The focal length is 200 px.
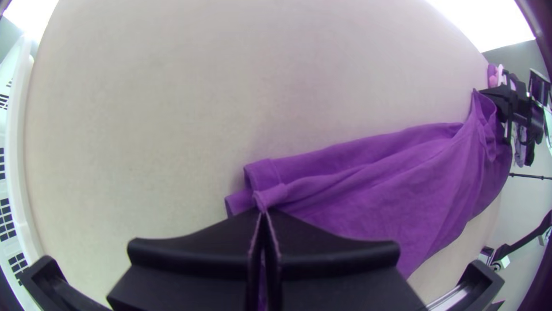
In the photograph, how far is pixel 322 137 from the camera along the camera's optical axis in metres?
0.14

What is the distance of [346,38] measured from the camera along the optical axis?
0.14m

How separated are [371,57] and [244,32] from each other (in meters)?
0.12

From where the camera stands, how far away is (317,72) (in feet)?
0.45

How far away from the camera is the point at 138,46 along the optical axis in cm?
11.2

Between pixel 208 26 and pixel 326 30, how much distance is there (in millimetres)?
97

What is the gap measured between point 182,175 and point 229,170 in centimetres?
3.1

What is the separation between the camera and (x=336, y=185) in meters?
0.13

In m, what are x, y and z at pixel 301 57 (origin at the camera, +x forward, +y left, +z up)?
(0.134, -0.030, 0.077)

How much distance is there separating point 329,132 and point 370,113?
0.05 m

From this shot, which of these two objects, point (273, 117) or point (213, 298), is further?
point (273, 117)

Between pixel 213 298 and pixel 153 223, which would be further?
pixel 153 223

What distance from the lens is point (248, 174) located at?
125 millimetres

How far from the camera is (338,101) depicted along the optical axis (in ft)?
0.46

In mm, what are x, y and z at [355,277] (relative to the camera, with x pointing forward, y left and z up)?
(37, -22, -28)

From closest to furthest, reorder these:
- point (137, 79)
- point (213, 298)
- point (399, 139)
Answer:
1. point (213, 298)
2. point (137, 79)
3. point (399, 139)

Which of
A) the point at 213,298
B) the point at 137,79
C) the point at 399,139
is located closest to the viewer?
the point at 213,298

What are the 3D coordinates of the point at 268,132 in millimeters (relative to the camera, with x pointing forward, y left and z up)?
(131, -4, 18)

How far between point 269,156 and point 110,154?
115 mm

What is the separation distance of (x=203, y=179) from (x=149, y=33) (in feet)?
0.40

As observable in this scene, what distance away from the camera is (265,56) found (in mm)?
129

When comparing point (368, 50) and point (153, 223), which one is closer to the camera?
point (153, 223)

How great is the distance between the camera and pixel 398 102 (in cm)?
15.2
